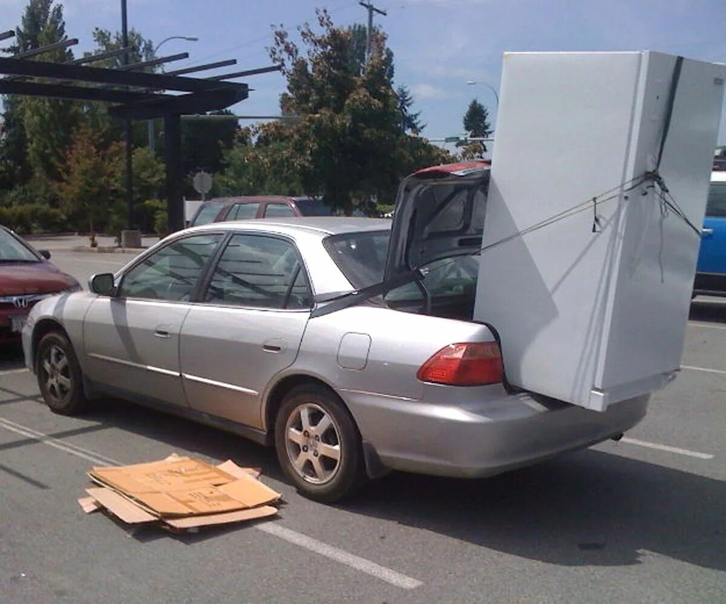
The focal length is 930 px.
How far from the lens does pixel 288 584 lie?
166 inches

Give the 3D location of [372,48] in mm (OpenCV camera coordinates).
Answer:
(212, -5735, 21156)

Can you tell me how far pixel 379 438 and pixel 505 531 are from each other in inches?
32.5

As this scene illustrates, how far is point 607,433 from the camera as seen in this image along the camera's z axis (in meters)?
5.23

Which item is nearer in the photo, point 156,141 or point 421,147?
point 421,147

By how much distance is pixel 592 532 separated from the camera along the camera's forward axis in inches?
192

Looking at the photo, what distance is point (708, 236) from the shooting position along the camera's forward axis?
13.0 metres

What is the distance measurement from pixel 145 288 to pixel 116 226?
33.0 meters

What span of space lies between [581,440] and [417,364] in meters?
1.08

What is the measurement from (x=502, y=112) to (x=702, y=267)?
30.1 feet

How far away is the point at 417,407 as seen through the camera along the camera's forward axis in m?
4.64

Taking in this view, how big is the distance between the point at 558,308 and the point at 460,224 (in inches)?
40.1

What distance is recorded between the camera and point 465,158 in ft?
82.0

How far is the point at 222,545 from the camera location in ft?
15.3

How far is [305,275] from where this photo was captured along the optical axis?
5.41 metres

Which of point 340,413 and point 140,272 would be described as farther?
point 140,272

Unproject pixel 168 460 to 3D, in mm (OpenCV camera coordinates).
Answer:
(-1205, 984, 5785)

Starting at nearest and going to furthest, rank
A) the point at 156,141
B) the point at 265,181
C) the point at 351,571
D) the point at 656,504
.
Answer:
the point at 351,571 < the point at 656,504 < the point at 265,181 < the point at 156,141

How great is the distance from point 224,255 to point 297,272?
28.8 inches

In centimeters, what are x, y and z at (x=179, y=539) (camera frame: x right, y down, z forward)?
(-93, 121, 474)

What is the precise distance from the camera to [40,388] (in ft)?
24.6

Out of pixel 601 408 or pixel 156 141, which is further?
pixel 156 141

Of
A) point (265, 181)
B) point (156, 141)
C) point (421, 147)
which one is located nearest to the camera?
point (421, 147)
